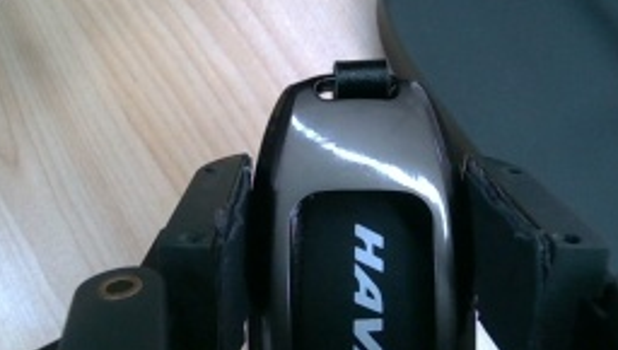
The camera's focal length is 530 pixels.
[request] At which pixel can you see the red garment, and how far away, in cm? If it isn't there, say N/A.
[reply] N/A
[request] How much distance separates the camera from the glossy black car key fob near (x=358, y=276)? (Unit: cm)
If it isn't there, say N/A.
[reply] around 8 cm
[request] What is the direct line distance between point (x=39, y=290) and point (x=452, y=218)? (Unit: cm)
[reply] around 20 cm
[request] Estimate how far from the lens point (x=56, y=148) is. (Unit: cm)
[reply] around 24 cm
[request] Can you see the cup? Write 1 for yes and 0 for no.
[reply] 0
